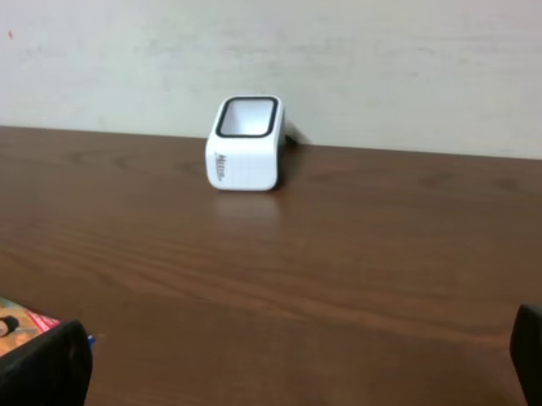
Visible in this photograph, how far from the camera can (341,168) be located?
0.553 m

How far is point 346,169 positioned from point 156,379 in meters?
0.356

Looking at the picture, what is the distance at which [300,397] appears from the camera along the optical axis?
0.894 ft

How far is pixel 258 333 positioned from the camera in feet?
1.057

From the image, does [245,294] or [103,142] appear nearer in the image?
[245,294]

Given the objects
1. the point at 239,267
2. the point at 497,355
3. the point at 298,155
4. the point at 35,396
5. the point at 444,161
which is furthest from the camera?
the point at 298,155

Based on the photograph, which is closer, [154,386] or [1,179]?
[154,386]

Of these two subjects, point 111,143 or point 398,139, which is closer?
point 398,139

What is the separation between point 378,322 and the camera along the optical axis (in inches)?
12.62

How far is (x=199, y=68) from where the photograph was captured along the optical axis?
2.052ft

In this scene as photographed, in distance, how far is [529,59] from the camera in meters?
0.482

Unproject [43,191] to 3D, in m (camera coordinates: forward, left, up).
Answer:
(0.560, 0.298, 0.015)

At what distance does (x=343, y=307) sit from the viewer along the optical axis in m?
0.337

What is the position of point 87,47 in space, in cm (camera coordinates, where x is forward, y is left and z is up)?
(66.9, 29.0, 24.7)

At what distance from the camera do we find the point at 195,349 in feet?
1.031

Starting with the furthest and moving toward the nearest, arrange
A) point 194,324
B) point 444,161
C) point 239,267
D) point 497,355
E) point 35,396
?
point 444,161, point 239,267, point 194,324, point 497,355, point 35,396

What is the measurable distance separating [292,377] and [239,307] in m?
0.080

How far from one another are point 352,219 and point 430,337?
16.7 centimetres

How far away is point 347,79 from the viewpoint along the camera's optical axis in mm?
563

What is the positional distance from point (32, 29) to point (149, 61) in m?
0.210

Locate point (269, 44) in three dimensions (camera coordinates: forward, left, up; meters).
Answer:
(0.575, 0.002, 0.219)

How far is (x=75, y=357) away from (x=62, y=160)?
0.627 metres

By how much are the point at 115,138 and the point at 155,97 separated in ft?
0.336
